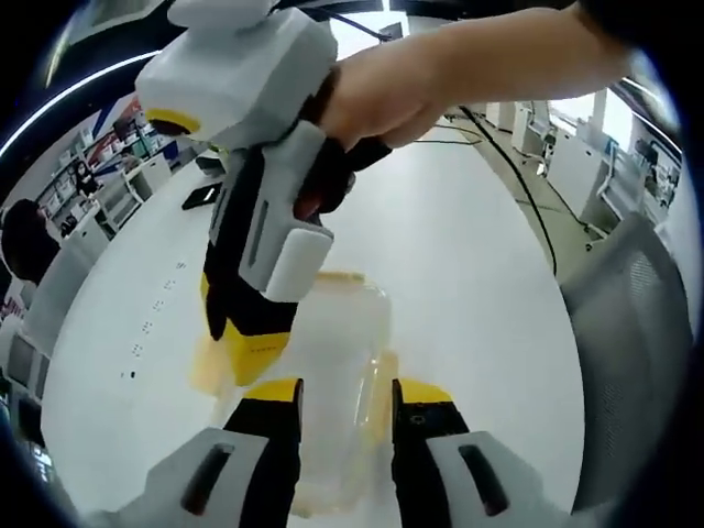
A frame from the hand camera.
Q: Judge whether the spot at pixel 508,366 lies more than 10 cm away from the camera. Answer yes or no.
A: Yes.
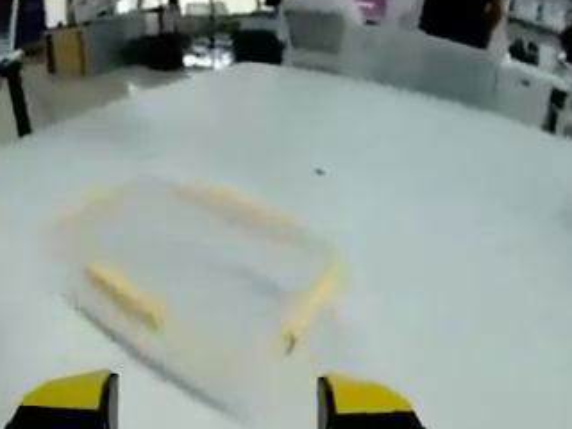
Q: Judge whether the spot at pixel 133,36 lies more than 600 cm away from the camera. Answer yes or no.
A: No.
